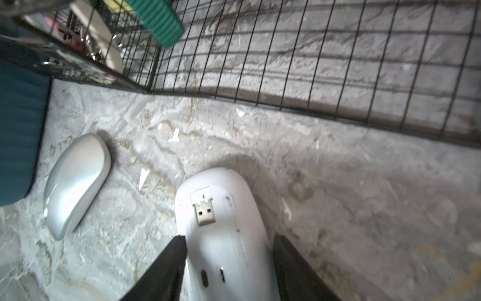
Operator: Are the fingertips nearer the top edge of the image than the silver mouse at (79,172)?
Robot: No.
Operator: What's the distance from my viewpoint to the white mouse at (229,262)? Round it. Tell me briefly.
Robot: The white mouse at (229,262) sits 8 centimetres from the camera.
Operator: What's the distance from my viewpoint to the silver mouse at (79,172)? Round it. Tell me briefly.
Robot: The silver mouse at (79,172) sits 16 centimetres from the camera.
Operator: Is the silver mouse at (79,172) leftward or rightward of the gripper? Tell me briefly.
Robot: Relative to my fingers, the silver mouse at (79,172) is on my left.
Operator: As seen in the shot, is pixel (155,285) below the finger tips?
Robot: Yes.
